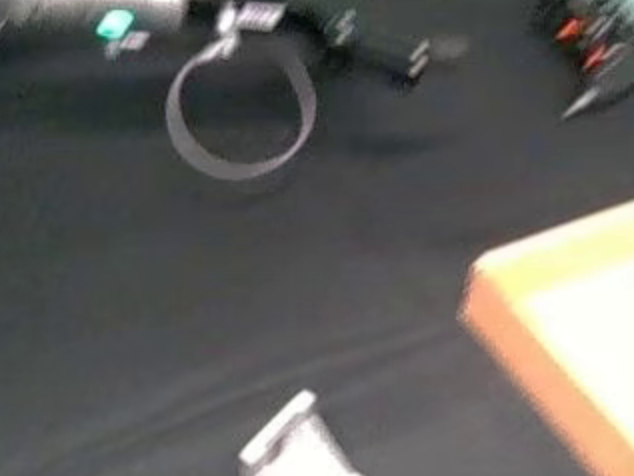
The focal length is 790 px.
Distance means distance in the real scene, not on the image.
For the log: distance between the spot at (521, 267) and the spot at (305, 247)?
I'd say 0.118 metres.
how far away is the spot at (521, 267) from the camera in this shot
About 0.405 metres from the camera.
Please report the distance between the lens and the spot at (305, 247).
About 0.441 metres from the camera.
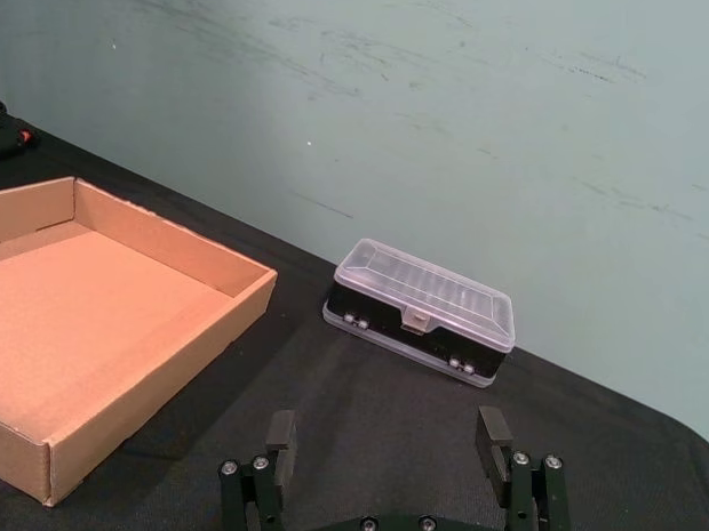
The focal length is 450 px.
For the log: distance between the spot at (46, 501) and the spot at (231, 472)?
I'd say 0.124 metres.
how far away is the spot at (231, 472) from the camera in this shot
About 0.131 metres from the camera.
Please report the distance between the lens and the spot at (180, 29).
About 0.732 metres from the camera.
